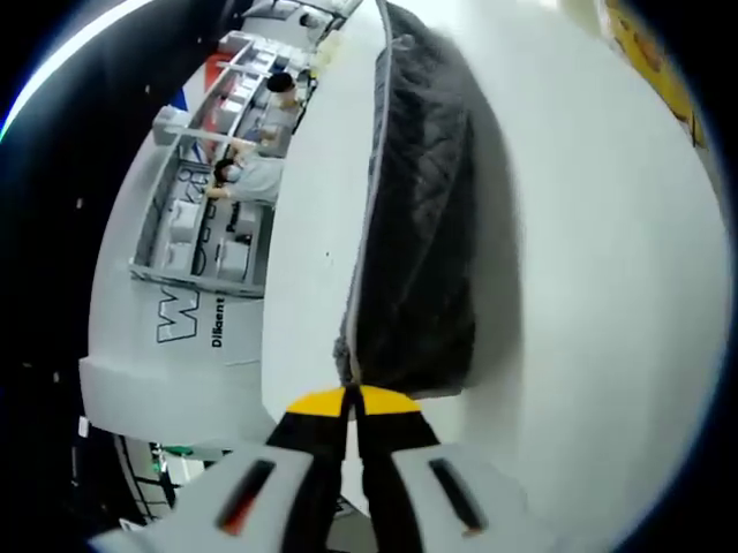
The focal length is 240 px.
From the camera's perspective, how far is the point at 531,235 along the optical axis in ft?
0.58

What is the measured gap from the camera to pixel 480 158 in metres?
0.23

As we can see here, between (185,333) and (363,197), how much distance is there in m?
2.34

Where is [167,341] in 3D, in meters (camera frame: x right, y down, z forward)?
(-1.885, 0.617, 1.719)

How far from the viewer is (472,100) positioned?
235mm

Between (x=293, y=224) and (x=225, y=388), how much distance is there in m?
2.05

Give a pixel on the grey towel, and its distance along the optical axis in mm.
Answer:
(420, 229), 169 mm

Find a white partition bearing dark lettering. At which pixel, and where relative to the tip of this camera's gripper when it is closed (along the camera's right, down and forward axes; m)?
[185,328], offset (-1.727, 0.447, 1.732)

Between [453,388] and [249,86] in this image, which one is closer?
[453,388]

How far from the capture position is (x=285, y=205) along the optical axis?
3.095 ft

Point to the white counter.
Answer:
(577, 288)

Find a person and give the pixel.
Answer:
(260,173)

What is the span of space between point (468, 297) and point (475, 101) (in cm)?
25.3

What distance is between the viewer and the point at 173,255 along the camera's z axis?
180.2 centimetres

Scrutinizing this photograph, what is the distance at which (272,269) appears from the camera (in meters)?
0.94

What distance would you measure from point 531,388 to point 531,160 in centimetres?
20.9

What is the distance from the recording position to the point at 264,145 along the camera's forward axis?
2.29m

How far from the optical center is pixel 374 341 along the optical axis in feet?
0.47

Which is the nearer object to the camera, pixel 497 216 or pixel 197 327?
pixel 497 216

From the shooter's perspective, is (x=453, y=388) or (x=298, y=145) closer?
(x=453, y=388)

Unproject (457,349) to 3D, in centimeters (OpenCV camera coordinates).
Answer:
(8.2, 6.3, 19.5)
